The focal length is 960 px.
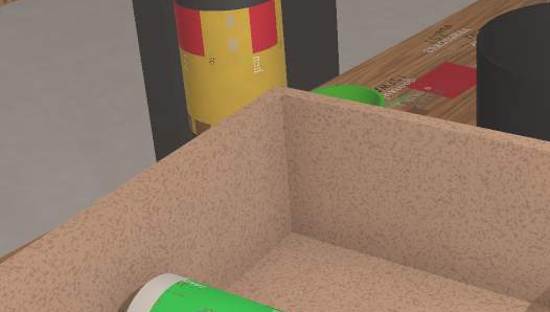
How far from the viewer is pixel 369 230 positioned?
696 mm

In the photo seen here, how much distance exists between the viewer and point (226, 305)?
0.553 m

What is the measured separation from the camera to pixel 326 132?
0.680m

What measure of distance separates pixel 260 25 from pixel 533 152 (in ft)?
0.882

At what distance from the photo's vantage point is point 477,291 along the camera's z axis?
65.6 centimetres

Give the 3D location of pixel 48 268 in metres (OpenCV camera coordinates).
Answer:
(-0.124, 0.062, 0.531)

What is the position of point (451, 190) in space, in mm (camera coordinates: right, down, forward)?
(118, 23, 639)

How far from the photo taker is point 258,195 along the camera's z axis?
693 mm

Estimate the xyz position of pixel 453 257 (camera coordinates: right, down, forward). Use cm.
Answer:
(12.4, 7.0, 66.2)

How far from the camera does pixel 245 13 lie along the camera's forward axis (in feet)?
2.485

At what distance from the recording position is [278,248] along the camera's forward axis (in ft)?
2.377

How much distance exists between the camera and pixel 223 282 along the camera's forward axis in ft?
2.224

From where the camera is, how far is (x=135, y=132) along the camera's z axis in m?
2.930
